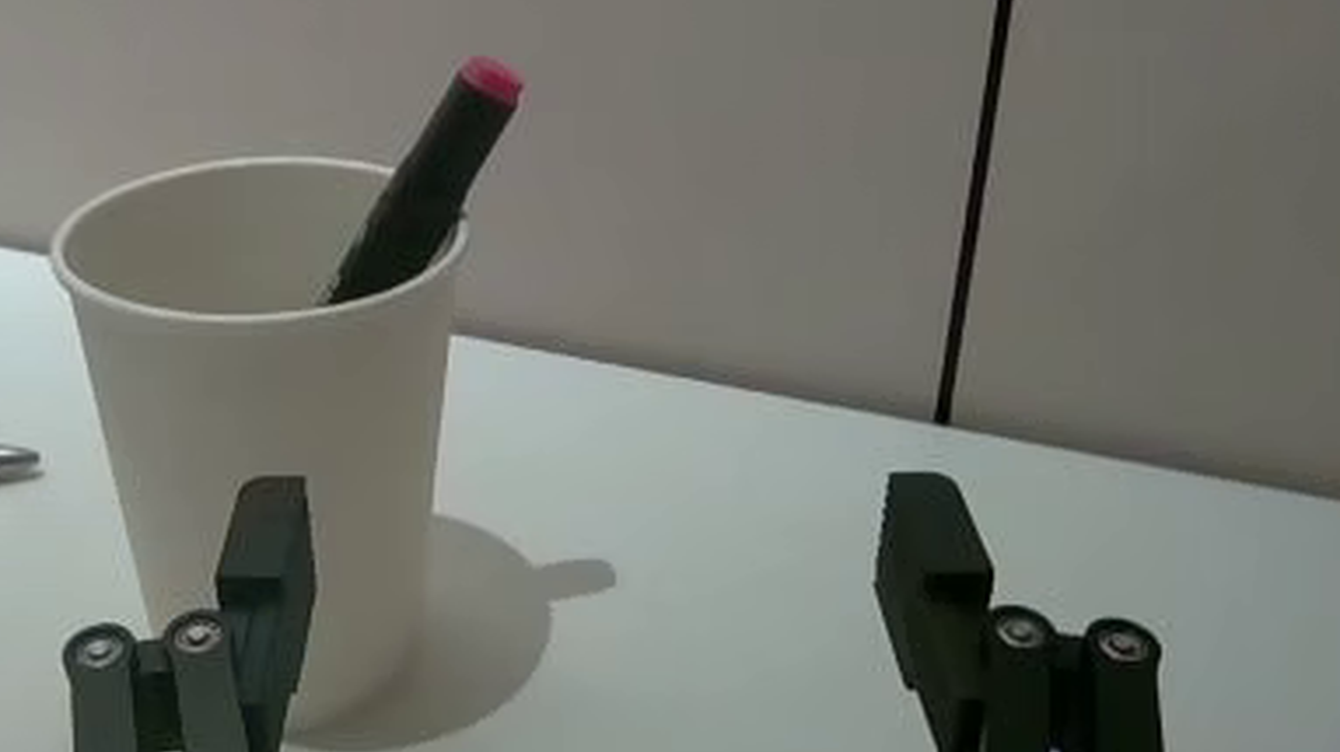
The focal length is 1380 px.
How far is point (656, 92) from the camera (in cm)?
43.8
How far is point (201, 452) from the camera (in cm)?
26.9
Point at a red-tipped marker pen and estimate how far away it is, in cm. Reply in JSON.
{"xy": [421, 204], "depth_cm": 29.3}
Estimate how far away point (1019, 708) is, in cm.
14.3
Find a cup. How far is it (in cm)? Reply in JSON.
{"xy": [229, 379], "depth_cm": 25.8}
